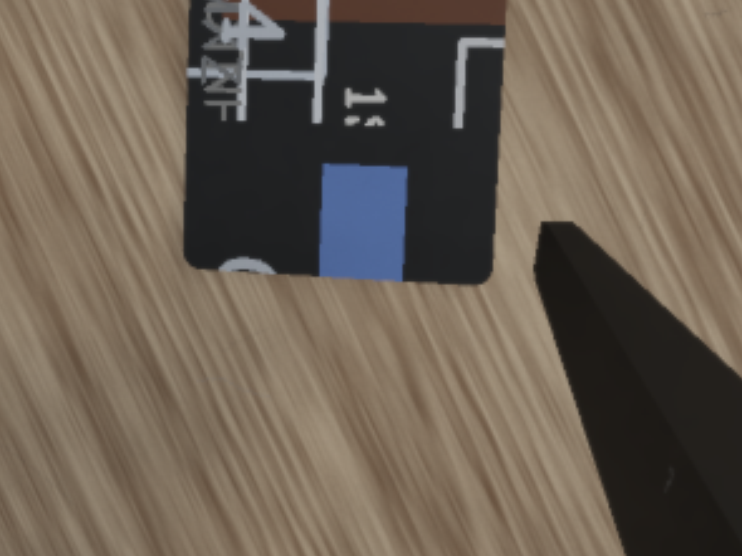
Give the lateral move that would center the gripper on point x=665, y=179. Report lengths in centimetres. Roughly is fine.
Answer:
Right: 7 centimetres.
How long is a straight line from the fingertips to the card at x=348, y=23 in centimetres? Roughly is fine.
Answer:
Approx. 5 centimetres.
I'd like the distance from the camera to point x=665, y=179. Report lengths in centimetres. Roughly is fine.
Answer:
Approx. 17 centimetres.
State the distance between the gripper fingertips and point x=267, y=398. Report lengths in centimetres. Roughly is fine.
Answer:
Approx. 5 centimetres.
